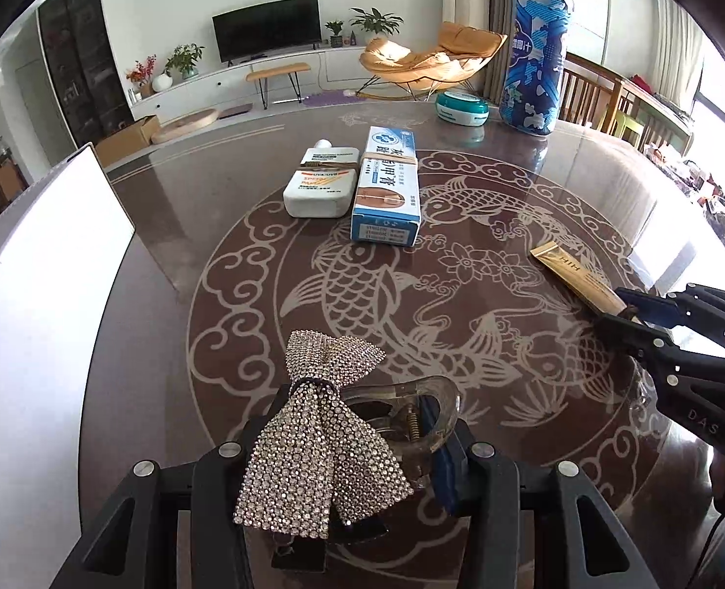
Which is the far one, the spot at pixel (429, 333) or the spot at pixel (274, 423)? the spot at pixel (429, 333)
From where this photo was taken, how far away is the spot at pixel (396, 288)? [millimeters] A rough figure will do. 174 mm
In this photo, does the spot at pixel (269, 133) lie less than 500 mm from the point the shot was taken from? yep
How far off is the spot at pixel (285, 274) from whoever took this picture? [millimeters] A rough figure will do. 183 mm
Give an estimate of the distance between the spot at pixel (285, 274) and the spot at pixel (274, 423). [millimeters] A rough figure will do. 118 mm
